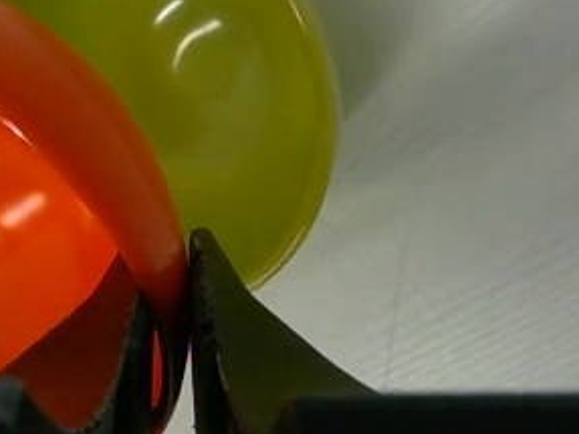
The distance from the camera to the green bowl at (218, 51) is 8.9 in.
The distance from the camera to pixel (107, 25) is 8.8 in.
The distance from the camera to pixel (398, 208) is 9.5 in.
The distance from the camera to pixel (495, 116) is 8.7 in.
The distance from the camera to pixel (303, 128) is 8.4 in.
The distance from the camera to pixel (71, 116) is 4.4 in.
